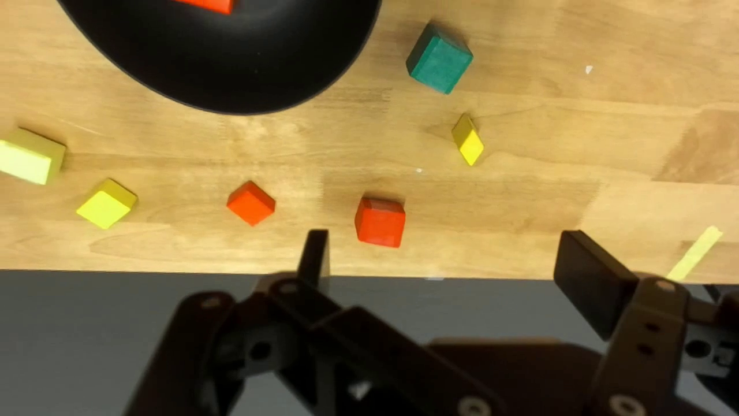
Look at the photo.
Depth difference? the spot at pixel column 366, row 284 vs. the spot at pixel column 123, row 147. Use a full sentence. Along the viewing axis, the spot at pixel column 366, row 284 lies beyond the spot at pixel column 123, row 147 by 72 cm.
Depth difference? the red block at pixel column 381, row 223 vs. the spot at pixel column 421, row 398. Use a full sentence. Along the viewing axis, the red block at pixel column 381, row 223 lies beyond the spot at pixel column 421, row 398 by 31 cm.
Depth difference? the spot at pixel column 623, row 229 vs. the spot at pixel column 551, row 153. Use a full sentence. Along the viewing axis, the spot at pixel column 623, row 229 lies beyond the spot at pixel column 551, row 153 by 7 cm.
Depth difference? the spot at pixel column 451, row 292 vs. the green block at pixel column 440, row 62. Use a full sentence. Along the viewing axis, the spot at pixel column 451, row 292 lies beyond the green block at pixel column 440, row 62 by 79 cm.
Estimate the camera's range to the spot at pixel column 262, row 24. Use a full sentence. In this image, the depth of the spot at pixel column 262, row 24 is roughly 29 cm.
Any idea how far the green block at pixel column 440, row 62 is from the spot at pixel column 366, row 284? Use a full sentence. The green block at pixel column 440, row 62 and the spot at pixel column 366, row 284 sit about 82 cm from each other.
Distance from the red block at pixel column 381, row 223 to the spot at pixel column 451, row 292? Use a full sentence. The real-world distance between the spot at pixel column 451, row 292 and the red block at pixel column 381, row 223 is approximately 76 cm.
Estimate the real-world distance between the spot at pixel column 123, row 147 and the spot at pixel column 551, row 153. Use a full sentence. The vector from the spot at pixel column 123, row 147 to the spot at pixel column 551, row 153 has a length of 37 cm.
